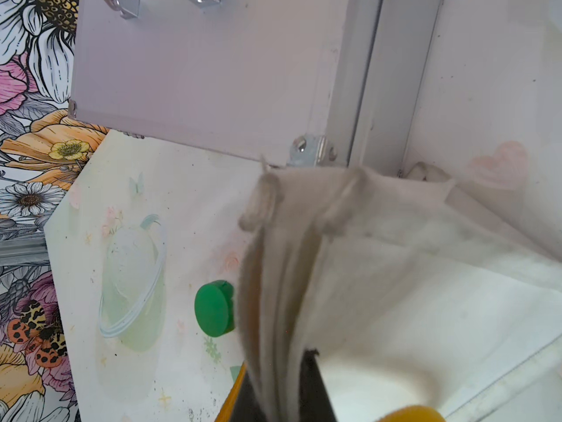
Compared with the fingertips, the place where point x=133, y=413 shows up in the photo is lower.
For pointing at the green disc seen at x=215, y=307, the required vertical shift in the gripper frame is down.
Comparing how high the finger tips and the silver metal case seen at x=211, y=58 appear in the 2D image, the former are lower.
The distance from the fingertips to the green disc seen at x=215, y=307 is 164mm.
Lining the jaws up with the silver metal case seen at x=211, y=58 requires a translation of 41mm left and 78mm up.
